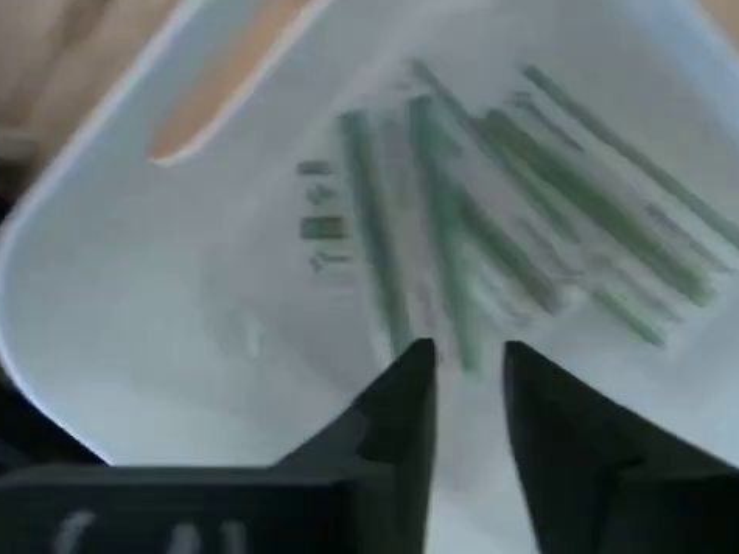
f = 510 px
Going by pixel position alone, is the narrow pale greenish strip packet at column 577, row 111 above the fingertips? yes
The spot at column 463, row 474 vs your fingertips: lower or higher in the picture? lower
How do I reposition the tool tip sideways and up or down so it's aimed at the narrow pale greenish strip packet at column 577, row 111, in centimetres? right 3.6 cm, up 5.1 cm
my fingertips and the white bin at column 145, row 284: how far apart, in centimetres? ~11.1 cm
